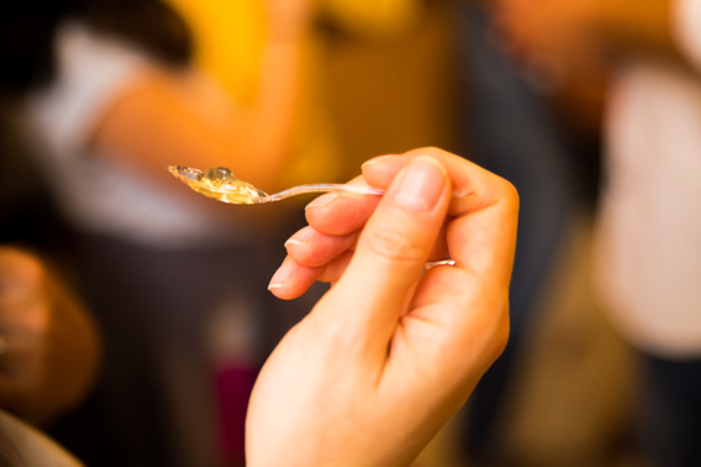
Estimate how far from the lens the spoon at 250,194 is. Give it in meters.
0.297 m
